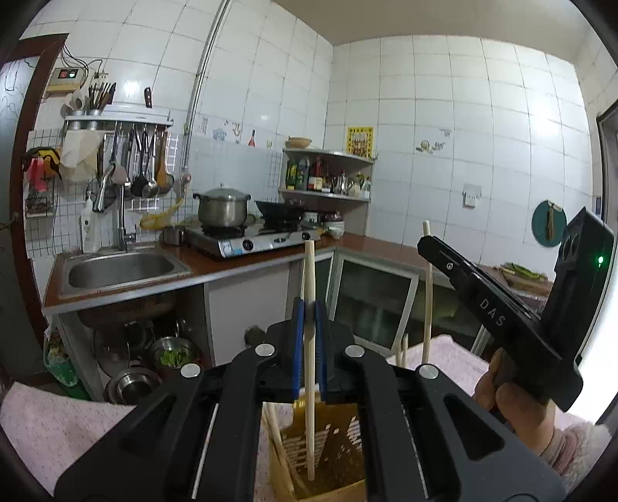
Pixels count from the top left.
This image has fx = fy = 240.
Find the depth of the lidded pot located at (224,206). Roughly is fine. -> 1.0 m
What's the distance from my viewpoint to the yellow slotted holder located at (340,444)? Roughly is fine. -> 0.2 m
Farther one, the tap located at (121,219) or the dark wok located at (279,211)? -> the dark wok
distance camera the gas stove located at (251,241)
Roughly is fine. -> 1.0 m
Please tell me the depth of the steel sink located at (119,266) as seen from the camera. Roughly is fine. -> 0.7 m
